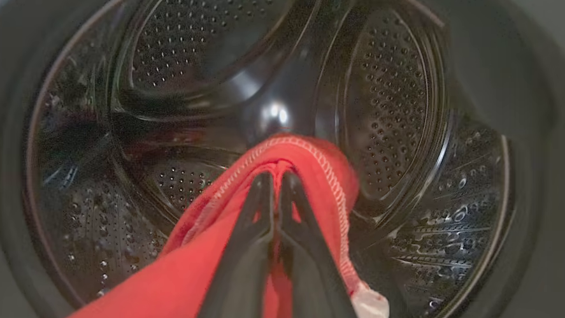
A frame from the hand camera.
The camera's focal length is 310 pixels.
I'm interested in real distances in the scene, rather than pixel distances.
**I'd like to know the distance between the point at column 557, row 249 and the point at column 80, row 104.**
They're about 39.3 cm apart.

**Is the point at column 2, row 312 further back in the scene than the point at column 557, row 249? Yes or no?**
Yes

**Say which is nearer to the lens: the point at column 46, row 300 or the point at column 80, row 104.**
I'd say the point at column 46, row 300.

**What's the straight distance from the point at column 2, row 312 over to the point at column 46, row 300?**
Roughly 3.7 cm.

